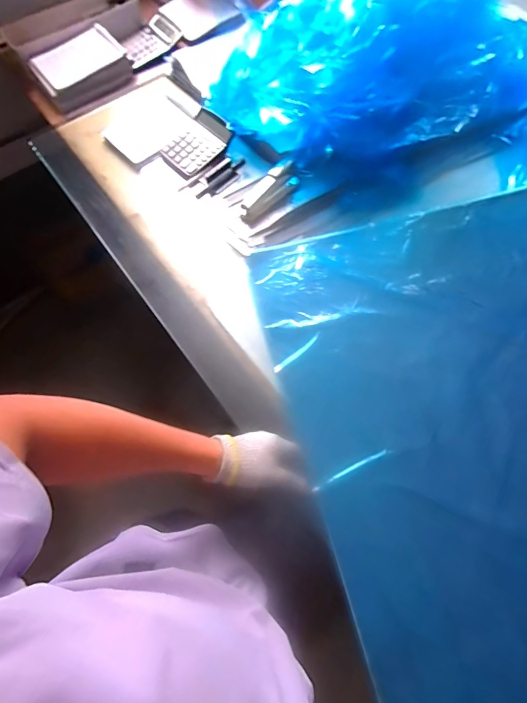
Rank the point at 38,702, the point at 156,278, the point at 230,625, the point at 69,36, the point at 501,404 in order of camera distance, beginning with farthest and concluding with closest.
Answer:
the point at 69,36
the point at 156,278
the point at 501,404
the point at 230,625
the point at 38,702

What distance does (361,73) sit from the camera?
67.7 cm

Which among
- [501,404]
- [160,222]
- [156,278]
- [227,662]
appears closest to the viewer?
[227,662]

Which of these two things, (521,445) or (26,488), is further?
(521,445)

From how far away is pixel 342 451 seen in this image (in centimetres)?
59.2

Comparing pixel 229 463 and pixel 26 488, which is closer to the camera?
pixel 26 488

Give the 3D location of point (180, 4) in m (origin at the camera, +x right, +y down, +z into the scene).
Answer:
(-0.245, -1.027, 1.129)

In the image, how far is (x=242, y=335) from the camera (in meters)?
0.674

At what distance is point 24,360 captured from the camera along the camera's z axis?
1797 millimetres

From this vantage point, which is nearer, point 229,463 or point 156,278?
point 229,463

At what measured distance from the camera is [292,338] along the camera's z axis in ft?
2.179

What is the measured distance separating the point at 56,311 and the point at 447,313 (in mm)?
1754

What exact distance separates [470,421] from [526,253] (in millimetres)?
367

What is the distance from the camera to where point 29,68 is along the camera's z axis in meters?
1.013

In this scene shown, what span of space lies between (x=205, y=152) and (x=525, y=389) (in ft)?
2.580

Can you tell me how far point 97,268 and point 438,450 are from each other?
5.740 feet

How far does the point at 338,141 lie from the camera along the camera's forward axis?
771 mm

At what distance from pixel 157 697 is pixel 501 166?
1.030m

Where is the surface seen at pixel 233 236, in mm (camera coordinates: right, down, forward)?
(-60, -230, 763)

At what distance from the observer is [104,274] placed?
1.897m

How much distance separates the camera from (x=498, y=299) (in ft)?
2.268

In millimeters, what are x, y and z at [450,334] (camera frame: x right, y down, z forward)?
(324, -29, 660)

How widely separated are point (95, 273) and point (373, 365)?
5.341 ft
